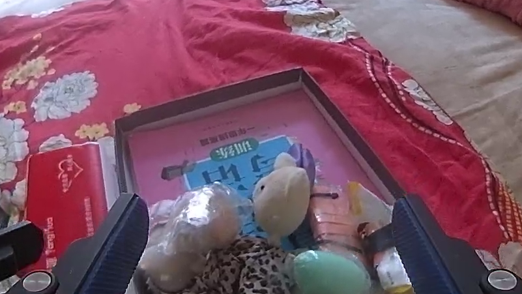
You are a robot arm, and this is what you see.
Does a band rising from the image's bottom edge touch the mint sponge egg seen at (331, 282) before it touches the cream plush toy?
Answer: yes
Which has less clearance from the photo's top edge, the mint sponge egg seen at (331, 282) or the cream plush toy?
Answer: the cream plush toy
